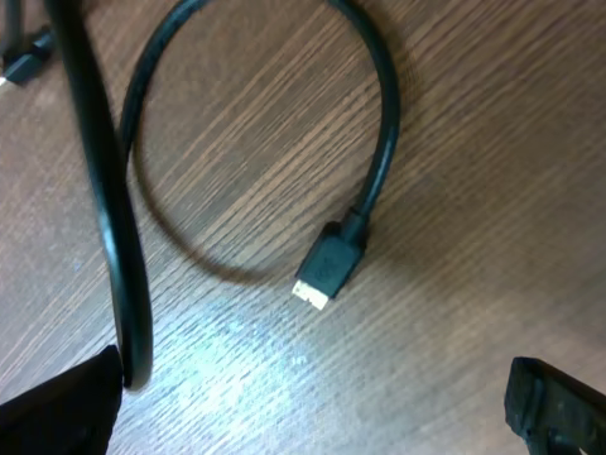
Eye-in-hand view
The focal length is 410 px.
[INFO] fingertips → the plug near column 25, row 62: 0.184m
